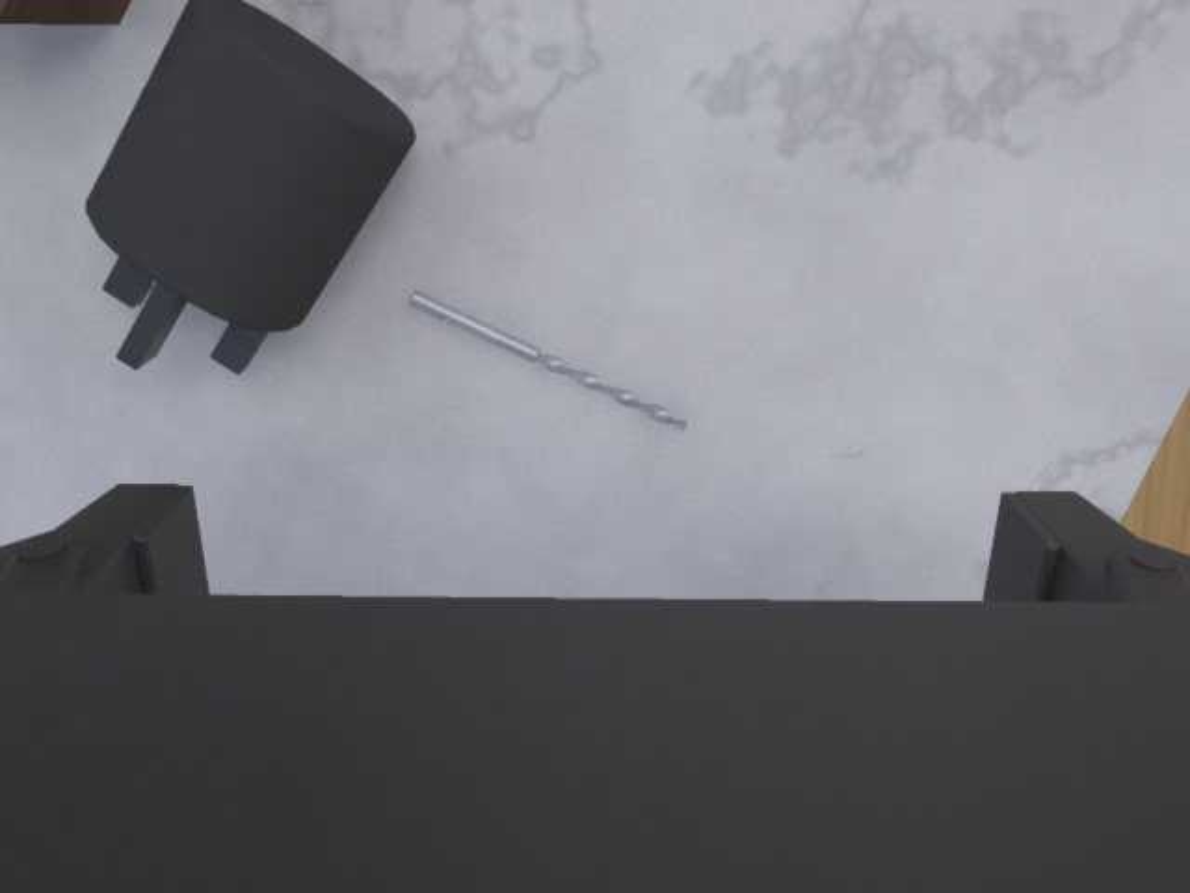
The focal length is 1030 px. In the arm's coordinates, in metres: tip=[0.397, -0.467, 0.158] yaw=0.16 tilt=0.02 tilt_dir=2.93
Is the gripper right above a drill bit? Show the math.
Drill bit: at (534, 356)
Going straight down, the gripper lands at: (602, 385)
Error right in the image ≈ -0.013 m
Error up in the image ≈ 0.006 m
Image right, in the arm's axes = (cos(yaw), sin(yaw)) = (cos(0.16), sin(0.16)) = (0.987, 0.159)
Image up, in the arm's axes = (-sin(yaw), cos(yaw)) = (-0.159, 0.987)
Move = error right × image right + error up × image up = -0.013 × (0.987, 0.159) + 0.006 × (-0.159, 0.987) = (-0.014, 0.004) m
Target = tip + move = (0.397, -0.467) + (-0.014, 0.004) = (0.383, -0.463) m
Distance to move = √((-0.014)² + 0.004²) = 0.015 m
Lined up (within 0.02 m)? 0.015 < 0.02, so yes
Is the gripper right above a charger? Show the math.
Charger: at (240, 179)
Going straight down, the gripper lands at: (602, 385)
Error right in the image ≈ -0.055 m
Error up in the image ≈ 0.043 m
Image right, in the arm's axes = (cos(yaw), sin(yaw)) = (cos(0.16), sin(0.16)) = (0.987, 0.159)
Image up, in the arm's axes = (-sin(yaw), cos(yaw)) = (-0.159, 0.987)
Move = error right × image right + error up × image up = -0.055 × (0.987, 0.159) + 0.043 × (-0.159, 0.987) = (-0.061, 0.034) m
Target = tip + move = (0.397, -0.467) + (-0.061, 0.034) = (0.336, -0.433) m
Distance to move = √((-0.061)² + 0.034²) = 0.070 m
Lined up (within 0.02 m)? 0.070 ≥ 0.02, so no
